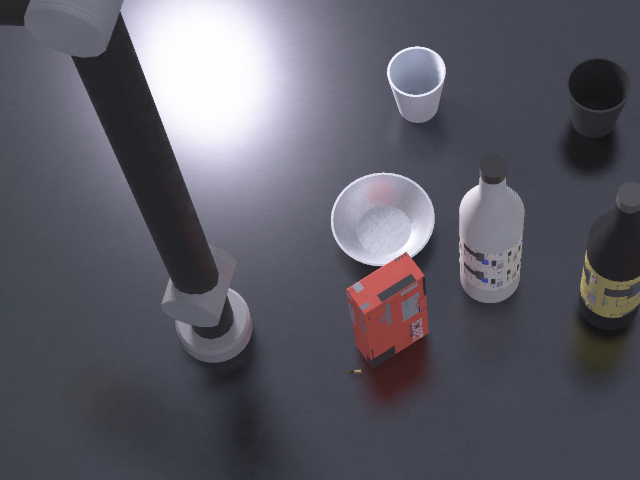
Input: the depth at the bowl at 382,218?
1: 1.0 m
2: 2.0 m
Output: 2
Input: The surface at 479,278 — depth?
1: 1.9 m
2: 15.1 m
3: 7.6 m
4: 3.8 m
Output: 1
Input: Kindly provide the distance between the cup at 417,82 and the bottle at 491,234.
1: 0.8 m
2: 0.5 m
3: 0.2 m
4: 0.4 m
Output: 4
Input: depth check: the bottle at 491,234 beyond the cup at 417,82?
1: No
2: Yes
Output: 1
